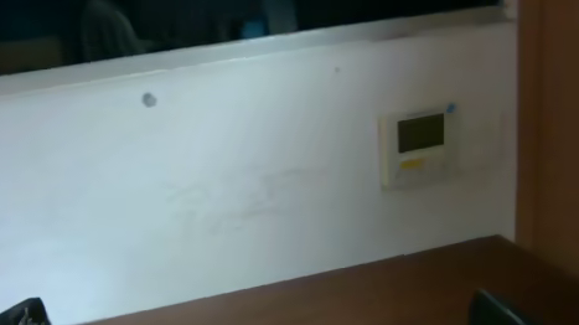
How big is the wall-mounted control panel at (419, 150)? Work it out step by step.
True span ≈ 12.2 cm
Edge pixels: (416, 112), (423, 183)
Apparent span = √((423 − 416)² + (183 − 112)²) = 71 px
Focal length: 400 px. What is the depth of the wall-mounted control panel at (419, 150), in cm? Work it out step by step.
Depth = focal length × true span ÷ apparent span = 400 × 12.2 ÷ 71 = 68.7 cm
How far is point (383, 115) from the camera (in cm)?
63.4
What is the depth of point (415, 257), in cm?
70.5
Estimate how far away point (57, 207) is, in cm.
59.2
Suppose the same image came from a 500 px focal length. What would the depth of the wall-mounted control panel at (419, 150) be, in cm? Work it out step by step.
Depth = focal length × true span ÷ apparent span = 500 × 12.2 ÷ 71 = 85.9 cm
